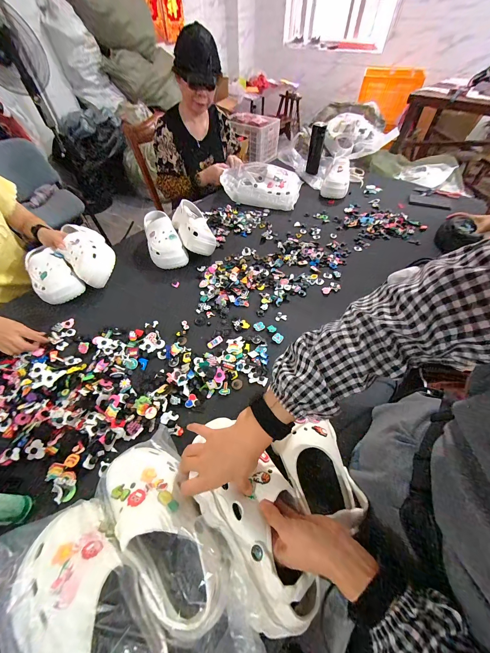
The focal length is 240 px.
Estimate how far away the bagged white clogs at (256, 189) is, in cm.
104.6
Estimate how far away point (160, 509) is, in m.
0.311
